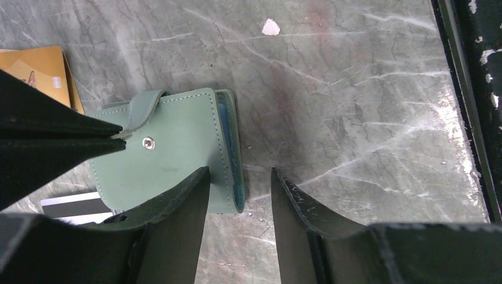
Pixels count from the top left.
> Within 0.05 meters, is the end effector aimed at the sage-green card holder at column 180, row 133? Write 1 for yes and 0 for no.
1
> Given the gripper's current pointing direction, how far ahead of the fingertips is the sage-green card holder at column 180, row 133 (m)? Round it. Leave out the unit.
0.02
